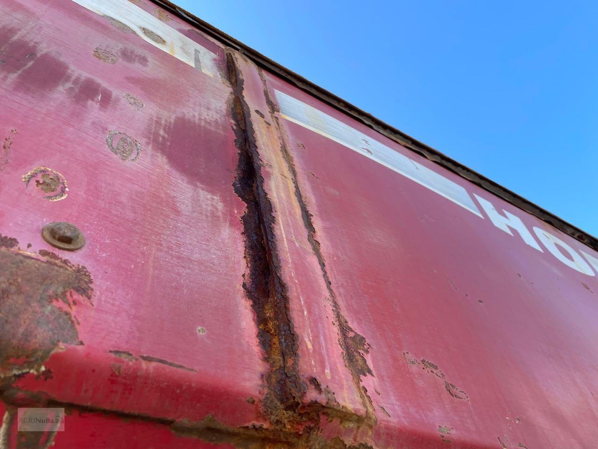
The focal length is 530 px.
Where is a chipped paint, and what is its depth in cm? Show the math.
Position in the image: (46, 184)
Edge pixels: (23, 175), (67, 191)
Size in pixels = √((67 − 23)² + (191 − 175)²) = 47 px
Real size ≈ 4.1 cm
Distance = focal length × real size / size in pixels = 530 × 4.1 / 47 = 46.2 cm
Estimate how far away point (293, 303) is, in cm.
50.7
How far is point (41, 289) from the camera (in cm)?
38.7
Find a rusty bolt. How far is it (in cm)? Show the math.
Position in the image: (63, 235)
Edge pixels: (42, 230), (84, 242)
Size in pixels = √((84 − 42)² + (242 − 230)²) = 44 px
Real size ≈ 3.5 cm
Distance = focal length × real size / size in pixels = 530 × 3.5 / 44 = 42.2 cm
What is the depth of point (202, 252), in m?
0.520
